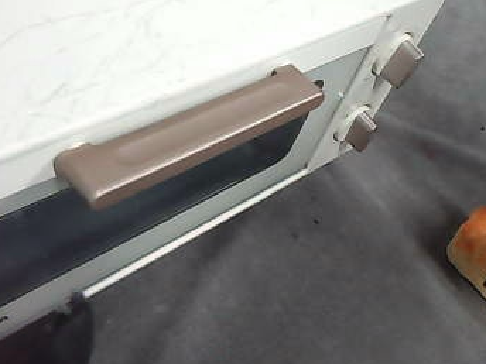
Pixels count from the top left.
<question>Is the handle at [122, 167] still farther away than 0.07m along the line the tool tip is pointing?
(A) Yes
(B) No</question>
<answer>(A) Yes</answer>
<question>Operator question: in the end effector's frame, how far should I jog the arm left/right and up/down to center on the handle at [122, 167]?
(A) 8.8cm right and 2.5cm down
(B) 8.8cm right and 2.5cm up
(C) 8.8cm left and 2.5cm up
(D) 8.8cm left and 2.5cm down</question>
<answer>(D) 8.8cm left and 2.5cm down</answer>
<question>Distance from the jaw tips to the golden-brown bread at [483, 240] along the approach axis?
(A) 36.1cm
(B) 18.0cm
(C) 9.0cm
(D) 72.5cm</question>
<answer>(A) 36.1cm</answer>
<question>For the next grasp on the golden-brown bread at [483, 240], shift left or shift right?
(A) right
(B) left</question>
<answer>(A) right</answer>
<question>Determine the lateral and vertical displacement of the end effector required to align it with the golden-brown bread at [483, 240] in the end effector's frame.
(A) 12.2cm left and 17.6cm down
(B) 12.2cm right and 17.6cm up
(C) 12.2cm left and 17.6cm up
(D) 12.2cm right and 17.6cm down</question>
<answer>(D) 12.2cm right and 17.6cm down</answer>
